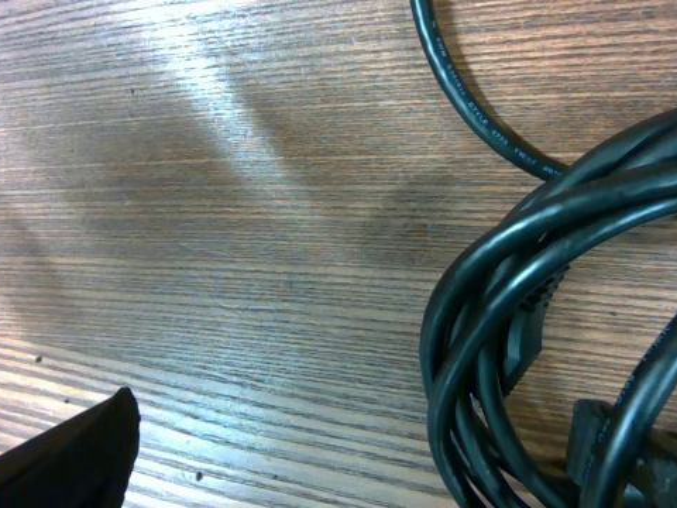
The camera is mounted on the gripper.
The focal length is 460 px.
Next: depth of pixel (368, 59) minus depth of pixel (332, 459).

About -2.2 centimeters.

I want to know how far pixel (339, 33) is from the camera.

Approximately 13.0 centimeters.

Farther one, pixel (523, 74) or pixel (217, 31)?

Farther: pixel (217, 31)

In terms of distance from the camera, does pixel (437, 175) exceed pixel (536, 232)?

yes

